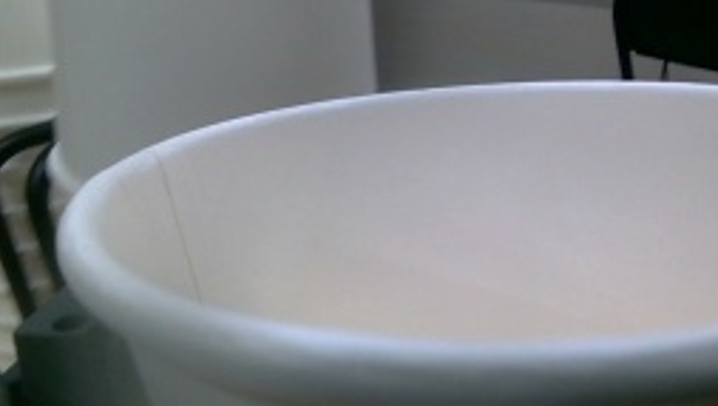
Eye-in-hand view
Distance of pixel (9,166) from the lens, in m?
approx. 0.20 meters
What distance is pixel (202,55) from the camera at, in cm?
approx. 13 centimeters
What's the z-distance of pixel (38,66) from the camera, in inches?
approx. 8 inches
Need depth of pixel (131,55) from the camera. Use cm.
approx. 13 centimeters
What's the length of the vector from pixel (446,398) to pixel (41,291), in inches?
approx. 8 inches
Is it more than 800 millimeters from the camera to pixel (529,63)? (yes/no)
yes
